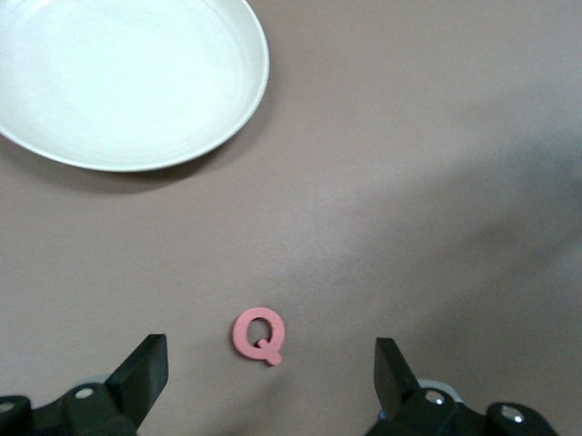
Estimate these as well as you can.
Input: Would you say the cream plate at 127,82 is left or right of the gripper?
Output: left
Input: Along the gripper's pointing direction, how far is the fingertip plane from the cream plate at 127,82?
Output: ~110 mm
